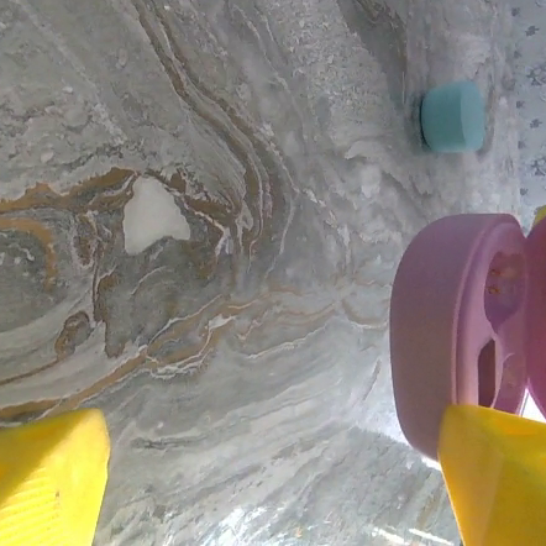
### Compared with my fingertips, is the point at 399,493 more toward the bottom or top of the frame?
Bottom.

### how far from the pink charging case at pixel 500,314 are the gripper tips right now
Roughly 5.3 centimetres.

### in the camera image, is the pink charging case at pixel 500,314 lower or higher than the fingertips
Higher.

